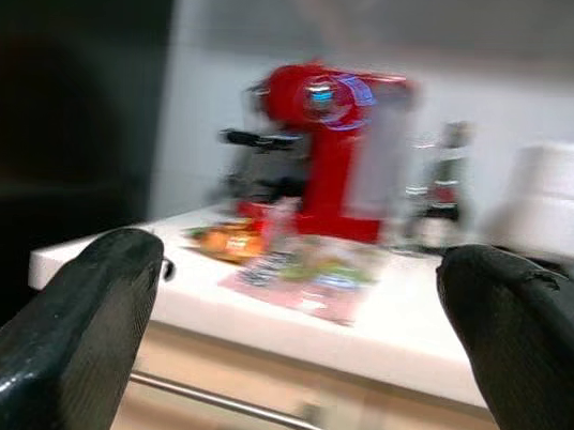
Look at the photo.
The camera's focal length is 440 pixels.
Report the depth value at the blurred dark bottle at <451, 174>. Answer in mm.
About 782 millimetres.
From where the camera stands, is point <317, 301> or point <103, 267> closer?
It's point <103, 267>.
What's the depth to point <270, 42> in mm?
Somewhere near 875 millimetres.
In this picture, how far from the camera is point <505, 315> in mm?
Depth: 78 millimetres.
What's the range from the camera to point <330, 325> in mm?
I'd estimate 368 millimetres.
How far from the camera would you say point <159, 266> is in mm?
About 96 millimetres from the camera.
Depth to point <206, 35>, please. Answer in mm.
The camera is 890 millimetres from point <206, 35>.
